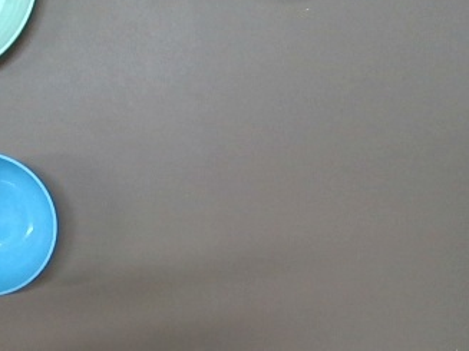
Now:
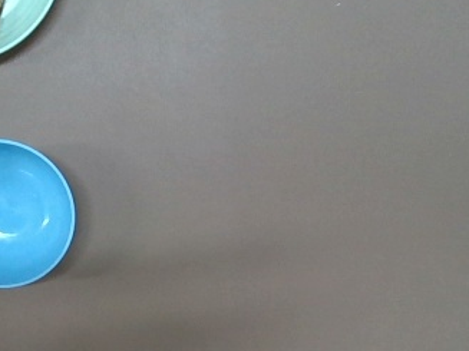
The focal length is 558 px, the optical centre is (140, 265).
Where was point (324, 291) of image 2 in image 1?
[307, 290]
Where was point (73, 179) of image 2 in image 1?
[55, 189]
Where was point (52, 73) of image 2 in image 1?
[31, 86]
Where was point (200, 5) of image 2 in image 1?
[172, 14]
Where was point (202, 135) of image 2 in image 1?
[180, 141]
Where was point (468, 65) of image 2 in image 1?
[438, 63]
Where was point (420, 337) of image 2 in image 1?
[405, 332]
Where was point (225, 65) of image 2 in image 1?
[200, 72]
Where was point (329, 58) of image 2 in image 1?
[301, 61]
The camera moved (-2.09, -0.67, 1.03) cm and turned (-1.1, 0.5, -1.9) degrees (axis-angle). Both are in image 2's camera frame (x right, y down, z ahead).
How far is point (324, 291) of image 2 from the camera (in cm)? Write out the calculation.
Match in image 1: (307, 290)
Lens distortion: small
Without the rotation = (307, 290) rotated by (1.1, -0.5, 1.9) degrees = (301, 285)
Disparity in x = 301 - 324 = -23 px
Pixels from centre = 301 - 140 = 161 px
Depth = (focal length * move right - pixels from centre * move ahead) / disparity = (558 * (-2.09) - 161 * 1.03) / (-23) = (-1166.22 - 165.83) / (-23) = -1332.05 / (-23) = 57.9 cm
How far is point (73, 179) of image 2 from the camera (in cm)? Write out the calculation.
Match in image 1: (55, 189)
Lens distortion: small
Without the rotation = (55, 189) rotated by (1.1, -0.5, 1.9) degrees = (53, 175)
Disparity in x = 53 - 73 = -20 px
Pixels from centre = 53 - 140 = -87 px
Depth = (focal length * move right - pixels from centre * move ahead) / disparity = (558 * (-2.09) - (-87) * 1.03) / (-20) = (-1166.22 - (-89.61)) / (-20) = -1076.61 / (-20) = 53.8 cm
